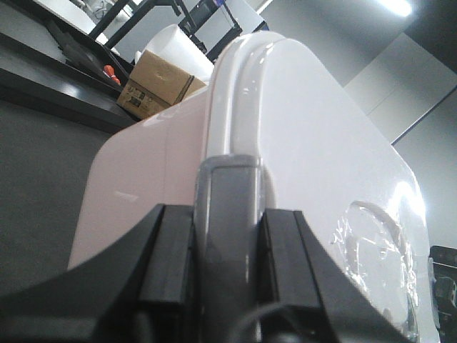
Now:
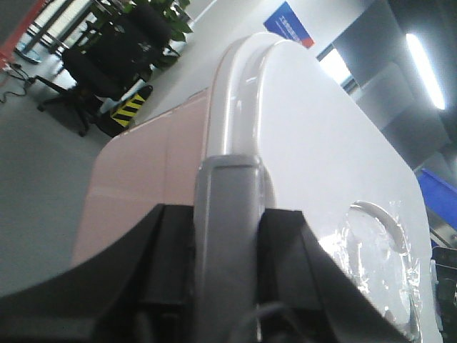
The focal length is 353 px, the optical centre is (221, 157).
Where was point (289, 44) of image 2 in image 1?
[289, 43]
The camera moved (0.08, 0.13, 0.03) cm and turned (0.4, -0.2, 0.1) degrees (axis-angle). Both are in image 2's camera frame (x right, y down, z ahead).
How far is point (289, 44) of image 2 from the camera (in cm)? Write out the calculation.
In image 1: (289, 43)
Lens distortion: small
With the camera's turn undone = (289, 43) rotated by (-0.4, 0.2, -0.1) degrees = (290, 46)
Shift in y = 46 − 44 = 2 px, too small to triangulate
Depth by eye ≈ 21.7 cm
